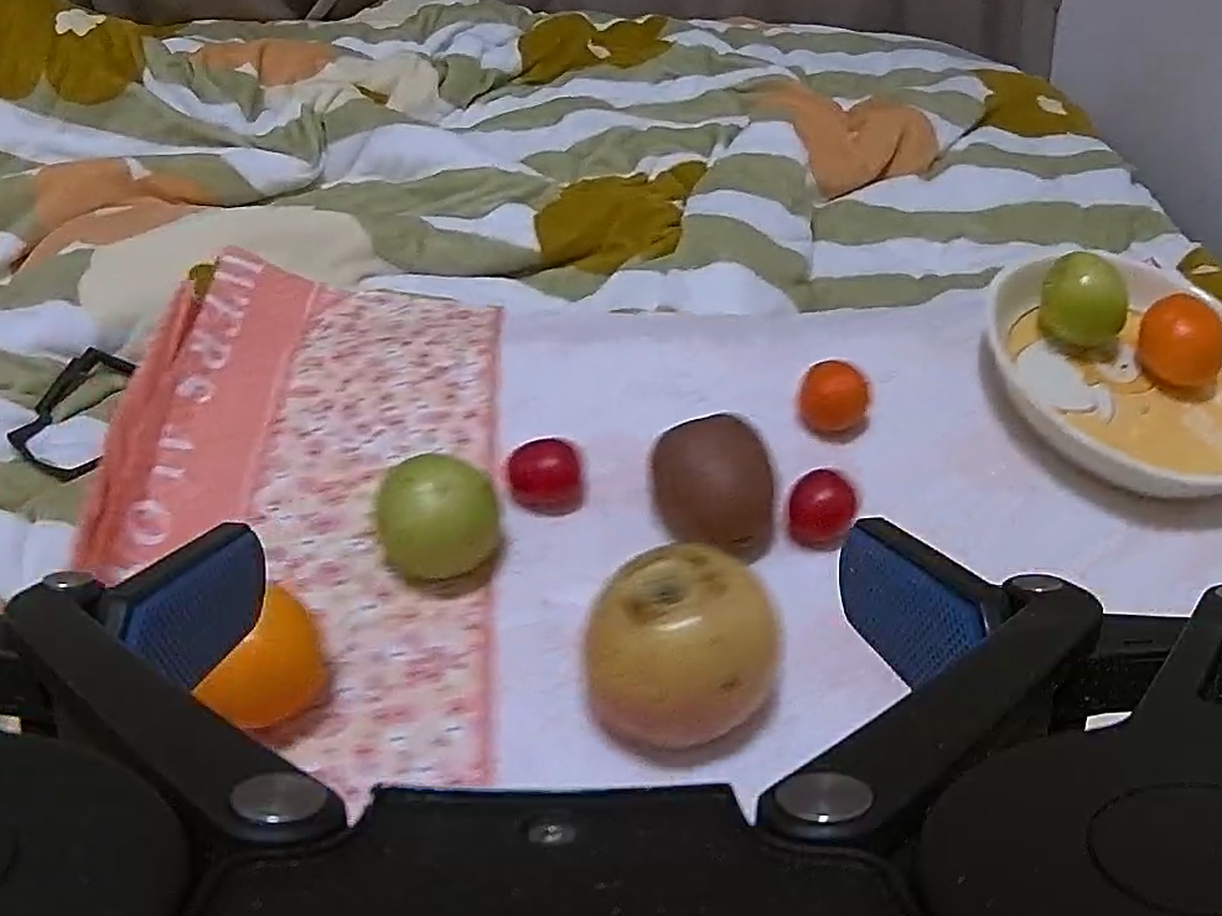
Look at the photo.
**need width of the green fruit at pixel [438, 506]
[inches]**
2.0 in

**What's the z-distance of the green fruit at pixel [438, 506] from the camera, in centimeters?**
35.8 cm

